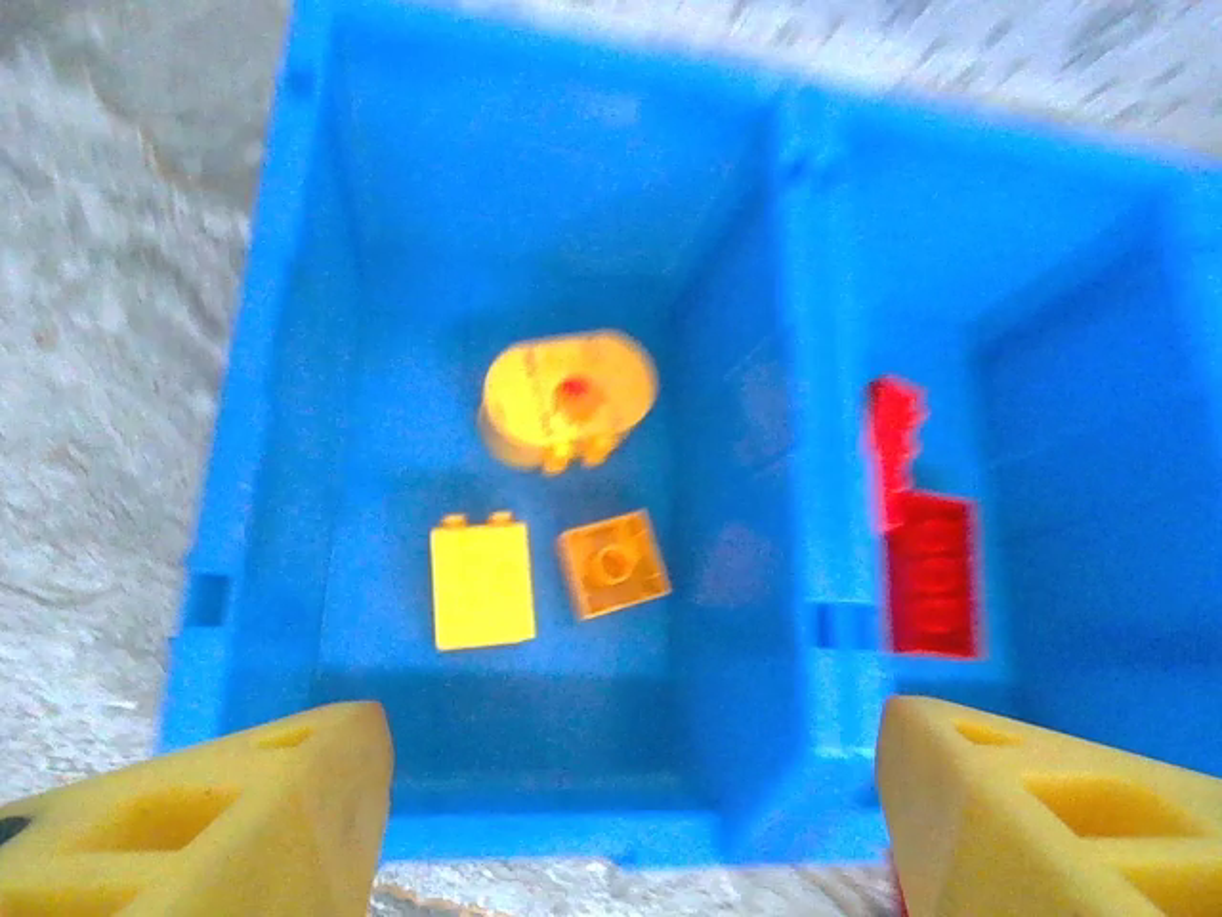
How wide must the gripper open to fit around the square yellow brick located at 482,562? Tell me briefly.
=> About 1.2 inches across.
The square yellow brick located at 482,562 is how far from the camera? Tell me briefly.
=> The square yellow brick located at 482,562 sits about 9.7 inches away.
Estimate how far from the lens the blue bin is. Tell me briefly.
=> Roughly 10.4 inches from the viewpoint.
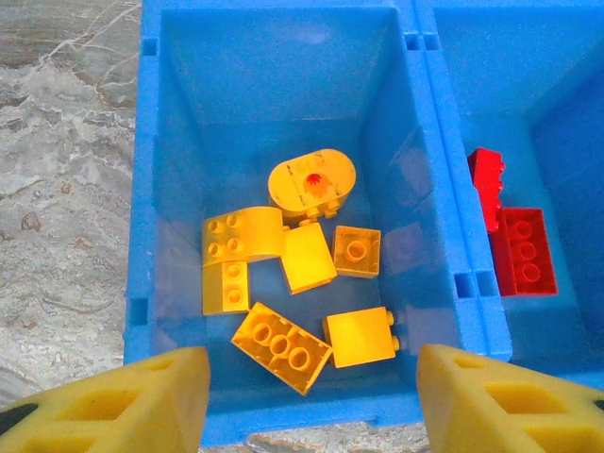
The blue bin located at 259,84 is how far from the camera? Tell me briefly.
=> The blue bin located at 259,84 sits about 10.3 inches away.
Estimate how far from the lens the square yellow brick located at 309,268 is. Tell me briefly.
=> Roughly 9.5 inches from the viewpoint.
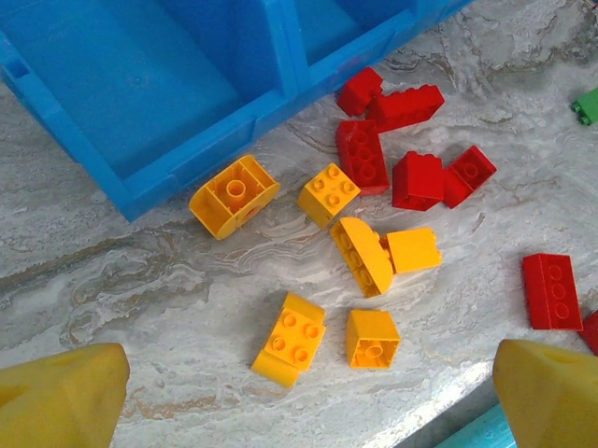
The blue bin located at 154,91 is how far from the camera? Tell me briefly.
=> The blue bin located at 154,91 sits about 12.3 inches away.
Estimate how far from the lens the square yellow brick located at 331,190 is. Tell me briefly.
=> Roughly 10.9 inches from the viewpoint.
